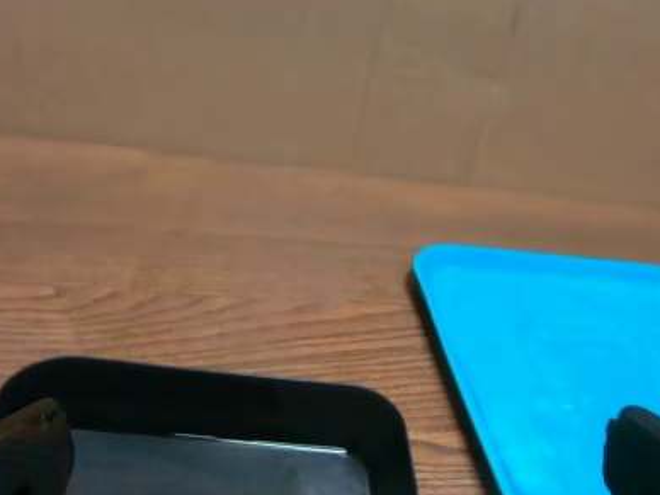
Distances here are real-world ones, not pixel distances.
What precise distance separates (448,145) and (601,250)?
0.20 meters

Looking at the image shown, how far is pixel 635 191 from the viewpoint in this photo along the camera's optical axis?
27.94 inches

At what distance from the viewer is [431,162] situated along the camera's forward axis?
2.115 ft

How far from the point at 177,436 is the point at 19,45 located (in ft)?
1.40

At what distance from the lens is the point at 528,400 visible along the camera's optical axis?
35.6 cm

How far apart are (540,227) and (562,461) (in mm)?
328

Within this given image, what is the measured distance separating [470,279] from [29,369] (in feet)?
1.10

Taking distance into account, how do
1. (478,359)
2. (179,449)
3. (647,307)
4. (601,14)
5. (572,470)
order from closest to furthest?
(179,449) < (572,470) < (478,359) < (647,307) < (601,14)

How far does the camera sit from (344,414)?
11.17 inches

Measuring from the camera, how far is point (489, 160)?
2.148 ft

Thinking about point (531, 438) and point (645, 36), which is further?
point (645, 36)

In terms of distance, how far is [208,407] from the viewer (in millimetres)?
277

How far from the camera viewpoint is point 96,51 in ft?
1.74

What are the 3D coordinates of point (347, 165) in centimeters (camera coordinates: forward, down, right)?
(63.2, -9.3, 2.1)

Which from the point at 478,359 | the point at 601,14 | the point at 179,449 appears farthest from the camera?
the point at 601,14

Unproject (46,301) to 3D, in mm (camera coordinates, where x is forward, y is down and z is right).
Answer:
(358, 35, -182)

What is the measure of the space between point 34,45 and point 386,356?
438 millimetres

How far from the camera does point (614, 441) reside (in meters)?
0.09

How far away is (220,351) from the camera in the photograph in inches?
13.70

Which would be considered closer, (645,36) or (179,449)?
(179,449)

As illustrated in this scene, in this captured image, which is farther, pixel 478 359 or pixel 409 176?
pixel 409 176

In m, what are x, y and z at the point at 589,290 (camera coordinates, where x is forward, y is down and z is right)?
(0.489, 0.038, 0.232)

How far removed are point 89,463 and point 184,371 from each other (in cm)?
6.1
